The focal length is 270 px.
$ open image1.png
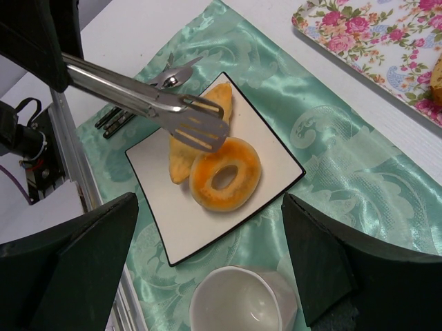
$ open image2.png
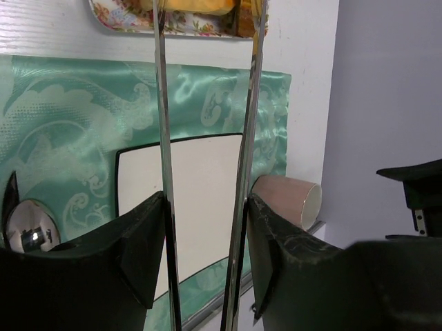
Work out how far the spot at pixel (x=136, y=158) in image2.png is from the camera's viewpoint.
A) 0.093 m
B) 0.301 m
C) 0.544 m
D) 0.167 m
B) 0.301 m

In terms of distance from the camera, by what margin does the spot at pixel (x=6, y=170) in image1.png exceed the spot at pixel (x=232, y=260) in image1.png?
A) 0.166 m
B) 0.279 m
B) 0.279 m

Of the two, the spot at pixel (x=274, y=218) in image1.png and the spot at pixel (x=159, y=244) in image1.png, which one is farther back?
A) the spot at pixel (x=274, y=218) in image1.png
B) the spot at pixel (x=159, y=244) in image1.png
B) the spot at pixel (x=159, y=244) in image1.png

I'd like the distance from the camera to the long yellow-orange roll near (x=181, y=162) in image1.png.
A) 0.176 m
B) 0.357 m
B) 0.357 m

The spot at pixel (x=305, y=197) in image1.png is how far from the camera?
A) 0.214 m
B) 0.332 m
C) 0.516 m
B) 0.332 m

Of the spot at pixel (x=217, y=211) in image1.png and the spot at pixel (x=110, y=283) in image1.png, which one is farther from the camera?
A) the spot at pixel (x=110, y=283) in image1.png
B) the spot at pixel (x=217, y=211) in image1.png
B) the spot at pixel (x=217, y=211) in image1.png

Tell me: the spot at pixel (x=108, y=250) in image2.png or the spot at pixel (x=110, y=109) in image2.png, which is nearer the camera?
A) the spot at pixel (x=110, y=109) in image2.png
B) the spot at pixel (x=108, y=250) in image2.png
B) the spot at pixel (x=108, y=250) in image2.png

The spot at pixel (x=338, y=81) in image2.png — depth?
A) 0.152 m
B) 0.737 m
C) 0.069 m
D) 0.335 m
B) 0.737 m

